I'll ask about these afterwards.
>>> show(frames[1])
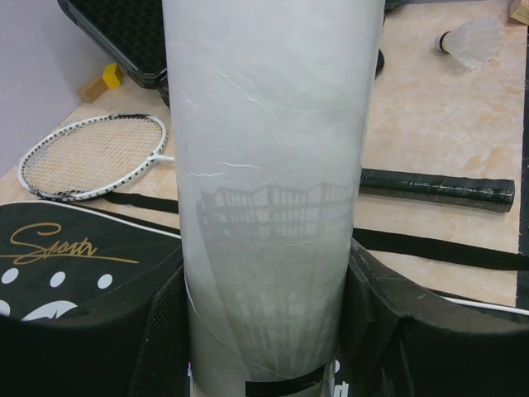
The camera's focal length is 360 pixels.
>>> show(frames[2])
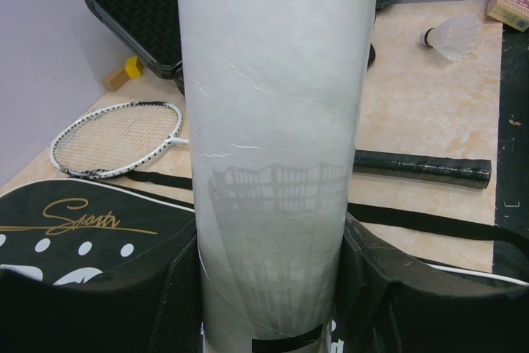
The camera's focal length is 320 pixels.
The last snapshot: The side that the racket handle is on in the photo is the right.
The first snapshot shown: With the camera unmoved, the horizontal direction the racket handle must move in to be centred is left.
